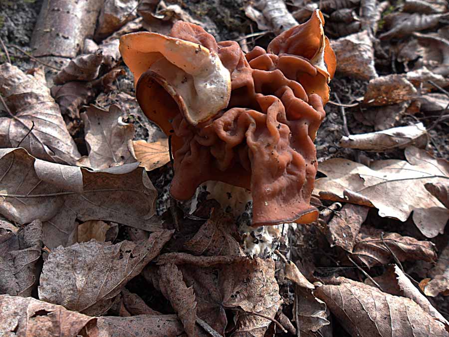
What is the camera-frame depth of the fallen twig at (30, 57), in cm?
48.5
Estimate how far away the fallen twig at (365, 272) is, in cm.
22.6
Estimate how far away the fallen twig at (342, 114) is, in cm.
36.7
